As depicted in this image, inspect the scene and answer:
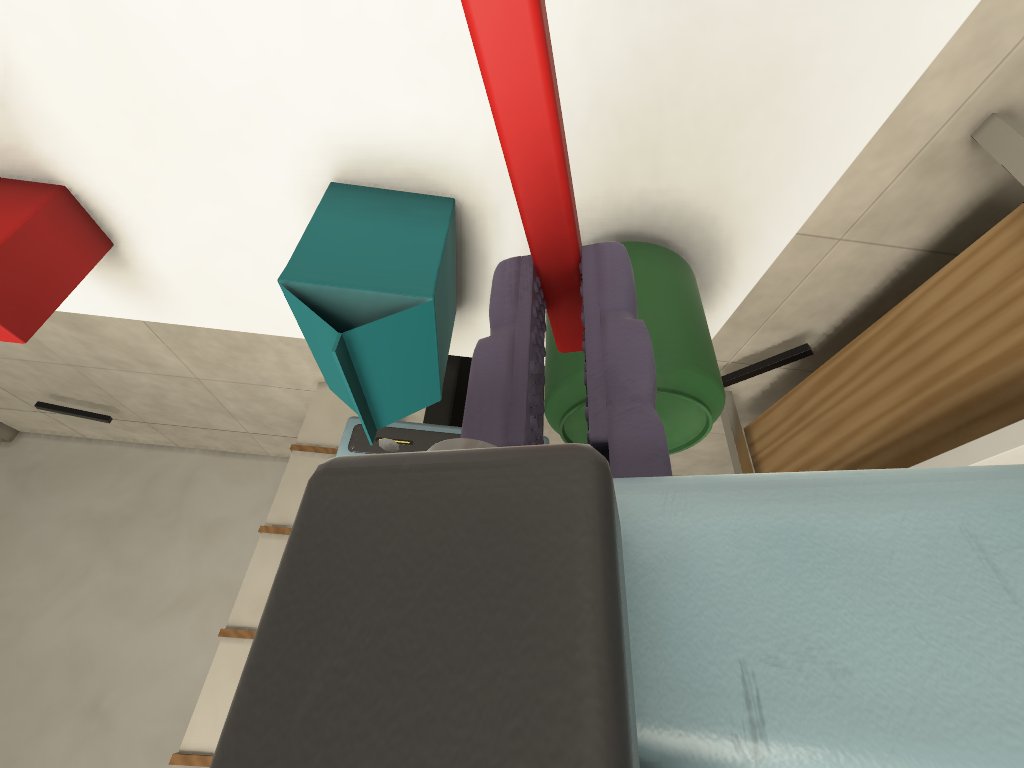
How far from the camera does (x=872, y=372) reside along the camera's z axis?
3.997 ft

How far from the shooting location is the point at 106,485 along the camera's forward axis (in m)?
2.663

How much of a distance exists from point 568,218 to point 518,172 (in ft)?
0.050

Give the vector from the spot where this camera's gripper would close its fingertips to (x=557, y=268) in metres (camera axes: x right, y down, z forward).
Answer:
(0.003, 0.001, -0.010)

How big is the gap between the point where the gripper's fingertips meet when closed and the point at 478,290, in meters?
0.308

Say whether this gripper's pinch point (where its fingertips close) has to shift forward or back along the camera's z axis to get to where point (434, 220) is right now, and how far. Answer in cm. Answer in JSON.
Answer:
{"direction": "forward", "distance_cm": 19.9}

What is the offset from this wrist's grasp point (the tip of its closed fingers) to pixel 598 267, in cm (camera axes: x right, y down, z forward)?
(1.2, 0.2, -1.6)

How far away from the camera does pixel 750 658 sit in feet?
0.140

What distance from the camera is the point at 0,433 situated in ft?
8.791

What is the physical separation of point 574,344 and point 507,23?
0.080m

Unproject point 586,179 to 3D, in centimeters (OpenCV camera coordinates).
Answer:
(5.5, -15.2, 31.2)

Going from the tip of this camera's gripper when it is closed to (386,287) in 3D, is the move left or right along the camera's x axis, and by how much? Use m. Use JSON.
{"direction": "left", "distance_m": 0.090}

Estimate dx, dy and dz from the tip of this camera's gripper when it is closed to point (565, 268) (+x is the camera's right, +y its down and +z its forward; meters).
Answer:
(0.005, 0.001, -0.010)

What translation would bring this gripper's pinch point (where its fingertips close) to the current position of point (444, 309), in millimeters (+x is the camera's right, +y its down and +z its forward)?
(-61, -29, 215)

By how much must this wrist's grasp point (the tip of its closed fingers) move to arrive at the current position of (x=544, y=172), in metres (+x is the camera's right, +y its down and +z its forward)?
(-0.002, -0.013, -0.030)

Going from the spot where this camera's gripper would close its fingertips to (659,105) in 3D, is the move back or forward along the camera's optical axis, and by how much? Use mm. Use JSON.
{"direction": "forward", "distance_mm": 154}

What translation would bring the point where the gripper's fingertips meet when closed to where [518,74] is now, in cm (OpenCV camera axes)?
(-0.7, -2.3, -4.4)

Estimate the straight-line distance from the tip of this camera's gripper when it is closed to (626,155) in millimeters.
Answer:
235

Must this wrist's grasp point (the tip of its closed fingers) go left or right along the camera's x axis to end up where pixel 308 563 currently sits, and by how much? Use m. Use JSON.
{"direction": "left", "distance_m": 0.027}
